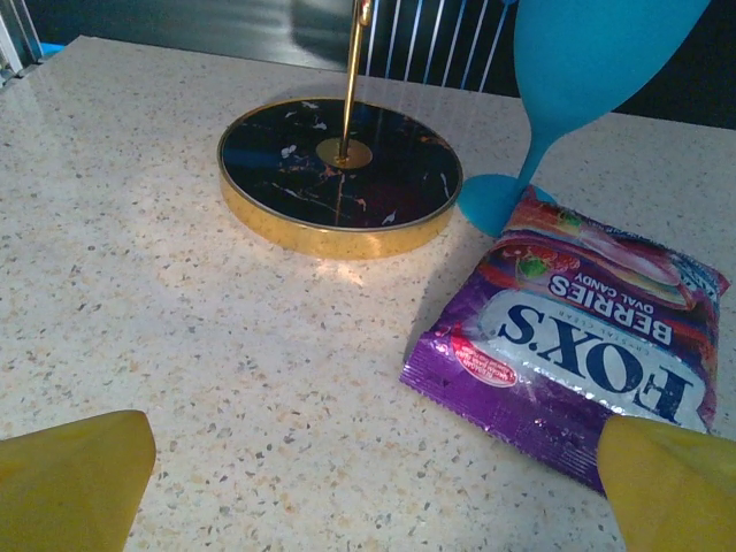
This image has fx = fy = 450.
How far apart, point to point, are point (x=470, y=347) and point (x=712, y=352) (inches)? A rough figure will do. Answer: 4in
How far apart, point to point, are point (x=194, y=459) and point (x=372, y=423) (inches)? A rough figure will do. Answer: 3in
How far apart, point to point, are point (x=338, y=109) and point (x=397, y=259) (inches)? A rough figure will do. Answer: 5in
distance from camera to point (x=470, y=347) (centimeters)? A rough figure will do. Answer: 19cm
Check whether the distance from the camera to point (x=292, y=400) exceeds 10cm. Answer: yes
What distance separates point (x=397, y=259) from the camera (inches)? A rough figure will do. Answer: 10in
